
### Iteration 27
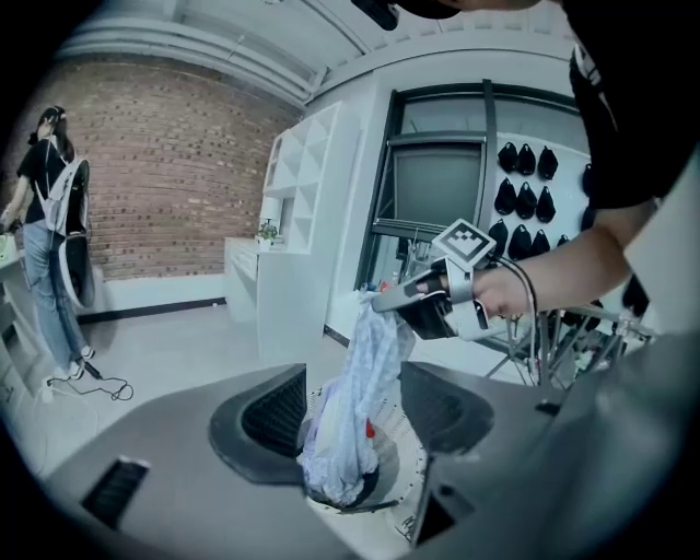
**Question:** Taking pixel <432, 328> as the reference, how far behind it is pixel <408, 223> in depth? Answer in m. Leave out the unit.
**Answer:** 1.026

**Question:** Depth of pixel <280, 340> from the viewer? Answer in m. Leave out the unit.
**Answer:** 1.077

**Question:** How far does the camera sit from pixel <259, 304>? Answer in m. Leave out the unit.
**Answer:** 0.892

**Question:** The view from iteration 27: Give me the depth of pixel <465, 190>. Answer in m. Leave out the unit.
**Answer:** 1.075

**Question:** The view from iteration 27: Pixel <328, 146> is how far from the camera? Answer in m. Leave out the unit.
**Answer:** 0.905


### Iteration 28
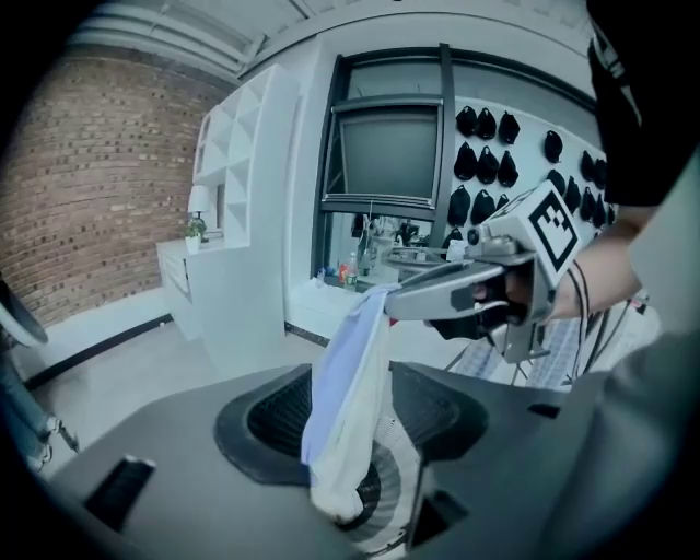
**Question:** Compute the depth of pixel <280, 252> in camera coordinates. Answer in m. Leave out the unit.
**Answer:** 1.034

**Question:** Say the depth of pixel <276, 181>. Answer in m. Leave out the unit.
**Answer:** 0.845

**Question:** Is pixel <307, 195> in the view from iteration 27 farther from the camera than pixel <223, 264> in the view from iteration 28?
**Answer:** Yes

